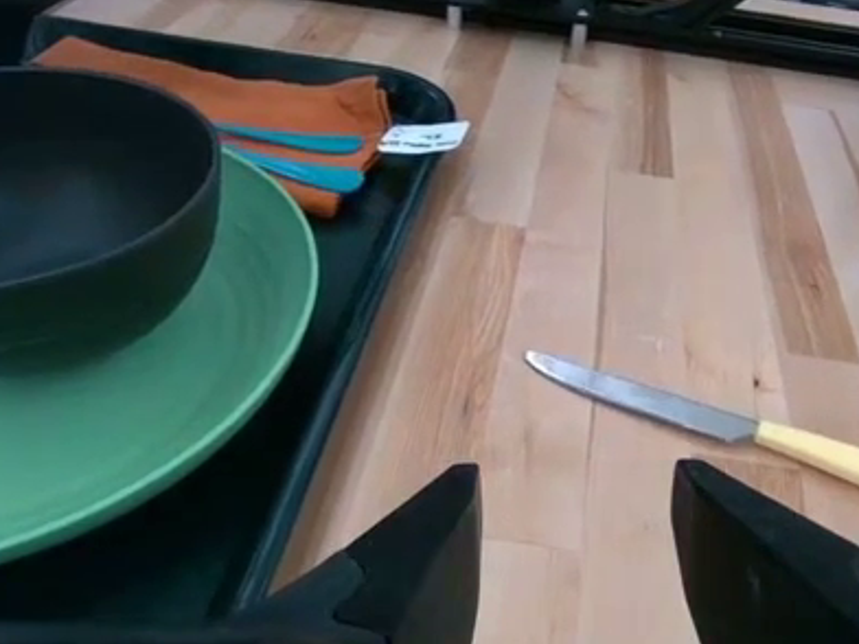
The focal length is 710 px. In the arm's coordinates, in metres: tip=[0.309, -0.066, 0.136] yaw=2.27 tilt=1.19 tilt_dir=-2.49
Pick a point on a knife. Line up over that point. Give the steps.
Knife: pixel (779, 432)
Spot straight below the gripper: below the picture
Error right in the picture ≈ 0.118 m
Error up in the picture ≈ 0.141 m
Picture right, in the arm's axes = (cos(yaw), sin(yaw)) = (cos(2.27), sin(2.27)) = (-0.644, 0.765)
Picture up, in the arm's axes = (-sin(yaw), cos(yaw)) = (-0.765, -0.644)
Move = error right * picture right + error up * picture up = 0.118 * (-0.644, 0.765) + 0.141 * (-0.765, -0.644) = (-0.184, -0.001) m
Target = tip + move = (0.309, -0.066) + (-0.184, -0.001) = (0.125, -0.067) m
Length of the move = sqrt((-0.184)^2 + (-0.001)^2) = 0.184 m
Lined up to begin with (within 0.02 m)? 0.184 >= 0.02, so no
